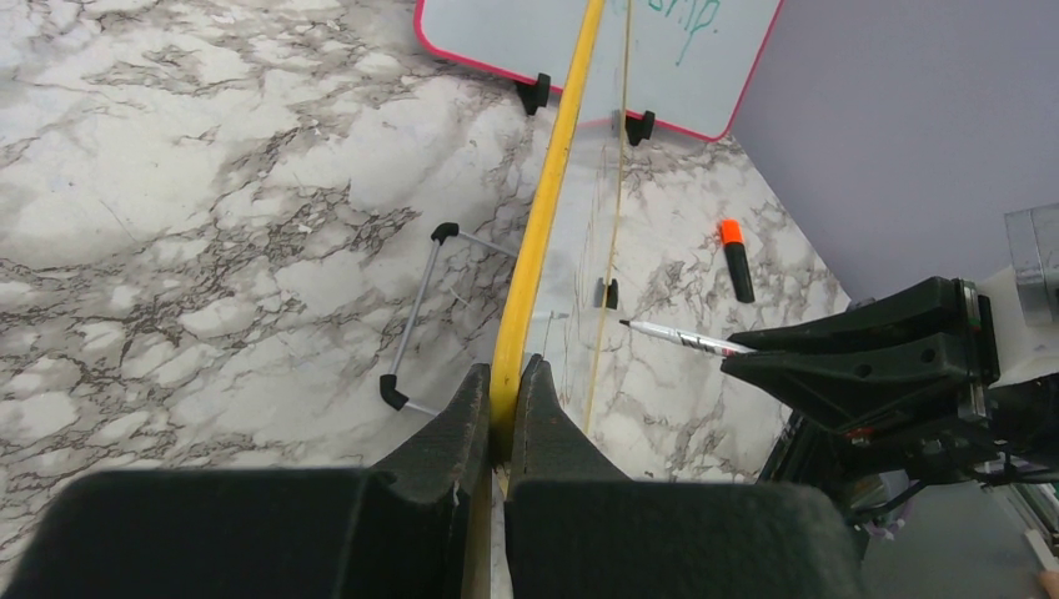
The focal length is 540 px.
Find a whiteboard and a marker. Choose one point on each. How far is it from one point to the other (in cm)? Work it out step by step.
Whiteboard: at (699, 38), depth ≈ 60.0 cm
Marker: at (729, 227), depth ≈ 65.9 cm
Gap in the image plane ≈ 21.1 cm
Depth gap = 65.9 - 60.0 = 5.9 cm
Straight-line distance = √(gap in the image plane² + depth gap²) = √(21.1² + 5.9²) = 21.9 cm
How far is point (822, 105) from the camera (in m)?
0.732
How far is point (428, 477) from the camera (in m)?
0.074
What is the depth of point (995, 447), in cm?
29.6
